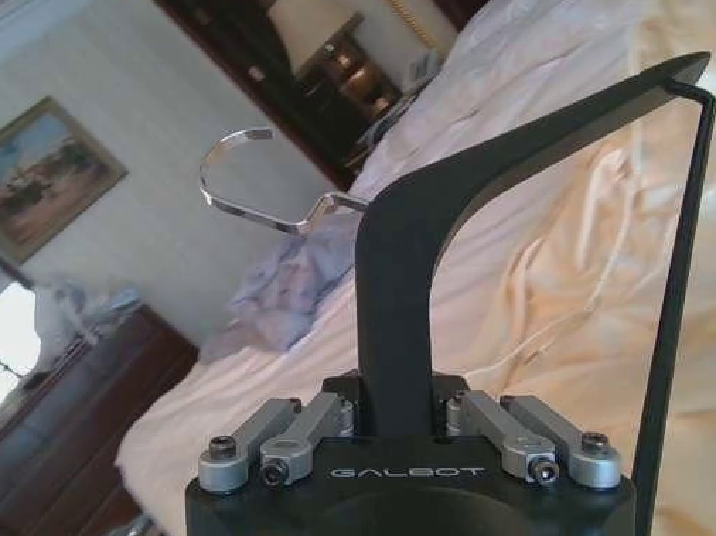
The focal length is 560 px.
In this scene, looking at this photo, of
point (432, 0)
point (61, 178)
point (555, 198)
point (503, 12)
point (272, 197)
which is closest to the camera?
point (555, 198)

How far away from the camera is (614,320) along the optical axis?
0.375 metres

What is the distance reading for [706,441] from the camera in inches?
11.14

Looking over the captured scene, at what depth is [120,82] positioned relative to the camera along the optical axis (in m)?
3.420

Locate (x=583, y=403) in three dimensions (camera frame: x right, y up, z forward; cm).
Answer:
(13.5, -8.1, 33.3)

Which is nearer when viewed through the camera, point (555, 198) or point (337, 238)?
point (555, 198)

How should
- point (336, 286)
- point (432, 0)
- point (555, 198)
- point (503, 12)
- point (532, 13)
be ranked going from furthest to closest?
1. point (432, 0)
2. point (503, 12)
3. point (532, 13)
4. point (336, 286)
5. point (555, 198)

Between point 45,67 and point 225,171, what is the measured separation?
3.879 ft

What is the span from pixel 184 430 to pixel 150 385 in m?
1.848

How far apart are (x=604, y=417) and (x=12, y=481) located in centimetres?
284.1

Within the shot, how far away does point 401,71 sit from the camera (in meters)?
2.844

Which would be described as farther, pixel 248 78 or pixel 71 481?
pixel 248 78

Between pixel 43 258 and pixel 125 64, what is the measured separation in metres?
1.307

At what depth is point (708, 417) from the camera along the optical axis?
288 millimetres

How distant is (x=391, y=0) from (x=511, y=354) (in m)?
2.447

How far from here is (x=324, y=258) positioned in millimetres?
1089

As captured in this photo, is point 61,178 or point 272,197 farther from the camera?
point 272,197

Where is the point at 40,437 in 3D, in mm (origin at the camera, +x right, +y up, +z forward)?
(-1442, -771, 2528)

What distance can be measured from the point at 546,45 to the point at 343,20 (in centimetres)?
163.2

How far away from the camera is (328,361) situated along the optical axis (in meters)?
0.788

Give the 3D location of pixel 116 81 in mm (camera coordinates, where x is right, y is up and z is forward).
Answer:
(-1488, 1153, 3413)

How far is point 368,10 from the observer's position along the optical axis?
266.5 cm

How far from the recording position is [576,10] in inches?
41.66
